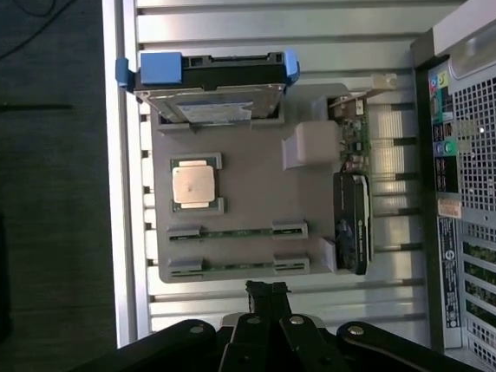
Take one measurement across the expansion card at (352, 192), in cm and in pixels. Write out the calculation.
Actual size ≈ 15.4 cm
Opposite edges: (348, 103), (356, 273)
Size in pixels = √((356 − 348)² + (273 − 103)²) = 170 px
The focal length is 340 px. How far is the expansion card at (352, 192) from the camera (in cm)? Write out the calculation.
Distance from the camera = focal length × actual size ÷ size in pixels = 340 × 15.4 ÷ 170 = 30.8 cm
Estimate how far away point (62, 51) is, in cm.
122.8
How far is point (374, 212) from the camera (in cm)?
38.5
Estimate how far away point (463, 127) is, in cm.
31.7
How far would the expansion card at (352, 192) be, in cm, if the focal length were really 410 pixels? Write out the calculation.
Distance from the camera = focal length × actual size ÷ size in pixels = 410 × 15.4 ÷ 170 = 37.1 cm
